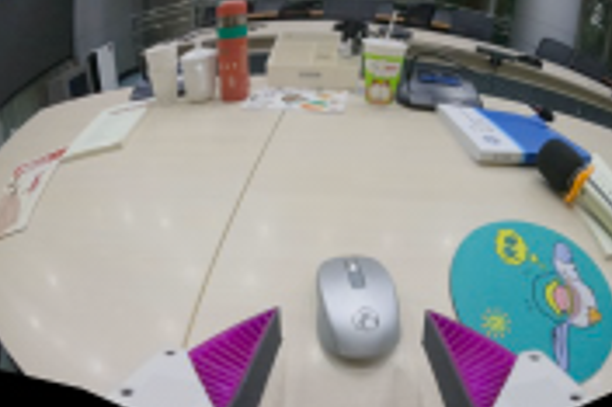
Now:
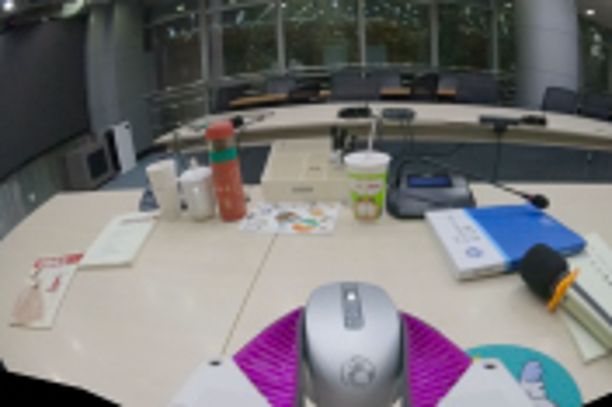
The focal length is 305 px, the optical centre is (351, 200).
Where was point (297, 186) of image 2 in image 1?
[304, 70]
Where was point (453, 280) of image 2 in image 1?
[472, 161]
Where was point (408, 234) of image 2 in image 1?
[421, 121]
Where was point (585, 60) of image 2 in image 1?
[584, 26]
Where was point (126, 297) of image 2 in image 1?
[115, 175]
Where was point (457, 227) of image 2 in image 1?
[470, 119]
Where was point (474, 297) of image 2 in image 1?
[495, 179]
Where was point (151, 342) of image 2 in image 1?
[142, 215]
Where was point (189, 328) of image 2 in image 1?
[190, 195]
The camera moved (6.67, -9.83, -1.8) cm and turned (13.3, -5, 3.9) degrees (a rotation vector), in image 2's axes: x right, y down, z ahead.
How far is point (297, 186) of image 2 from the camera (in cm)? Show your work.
Same point in image 1: (304, 70)
Lens distortion: too large to triangulate
Depth by eye ≈ 73.1 cm
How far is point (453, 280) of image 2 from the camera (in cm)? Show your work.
Same point in image 1: (472, 161)
Lens distortion: too large to triangulate
Depth by eye ≈ 46.1 cm
